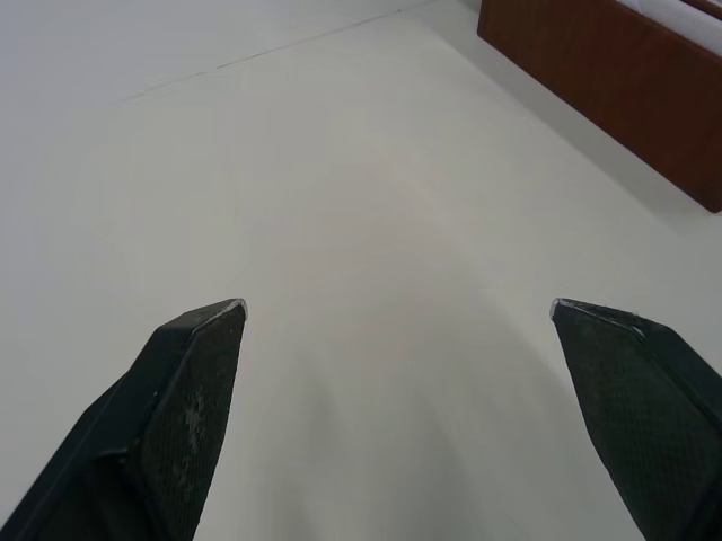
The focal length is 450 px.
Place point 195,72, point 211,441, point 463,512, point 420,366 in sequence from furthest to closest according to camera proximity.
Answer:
point 195,72 → point 420,366 → point 463,512 → point 211,441

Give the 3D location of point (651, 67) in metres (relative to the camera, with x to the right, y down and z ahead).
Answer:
(0.121, -0.085, 0.182)

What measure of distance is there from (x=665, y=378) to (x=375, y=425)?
0.306ft

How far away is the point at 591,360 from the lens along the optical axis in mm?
83

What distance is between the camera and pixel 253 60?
271mm

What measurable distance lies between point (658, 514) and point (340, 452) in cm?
8.8

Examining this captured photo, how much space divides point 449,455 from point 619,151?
167 millimetres

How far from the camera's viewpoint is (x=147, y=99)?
255 mm

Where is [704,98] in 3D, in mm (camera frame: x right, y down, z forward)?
(133, -66, 169)

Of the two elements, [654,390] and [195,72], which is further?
[195,72]

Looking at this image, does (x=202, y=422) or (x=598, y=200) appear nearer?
(x=202, y=422)

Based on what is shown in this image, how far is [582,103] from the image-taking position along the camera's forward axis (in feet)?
0.718

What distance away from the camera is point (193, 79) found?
264mm

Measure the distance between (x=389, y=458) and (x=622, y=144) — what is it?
0.182 metres

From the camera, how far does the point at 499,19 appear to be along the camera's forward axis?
0.243 meters

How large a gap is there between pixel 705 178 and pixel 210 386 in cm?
20.8

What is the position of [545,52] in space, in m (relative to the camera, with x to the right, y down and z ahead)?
(0.095, -0.112, 0.226)

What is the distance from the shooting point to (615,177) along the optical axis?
201mm

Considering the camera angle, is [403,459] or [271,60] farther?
[271,60]

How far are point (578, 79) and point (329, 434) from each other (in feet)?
0.659

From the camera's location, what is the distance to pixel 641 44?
0.597ft

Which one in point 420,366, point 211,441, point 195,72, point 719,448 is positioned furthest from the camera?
point 195,72

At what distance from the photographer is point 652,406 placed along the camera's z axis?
6.6 centimetres
